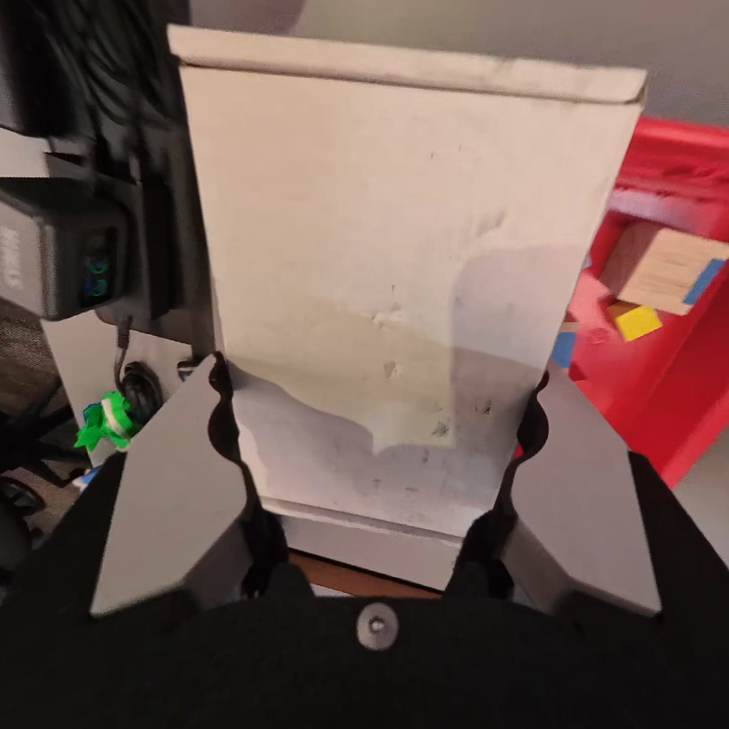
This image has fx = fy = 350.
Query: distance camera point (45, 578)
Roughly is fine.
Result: The depth is 6 cm.
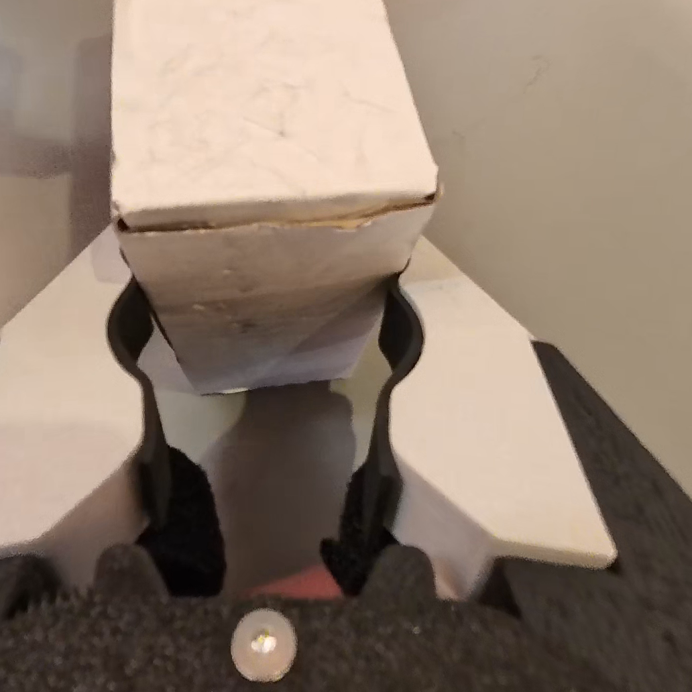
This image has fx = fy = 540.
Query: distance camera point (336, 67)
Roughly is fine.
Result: The depth is 9 cm.
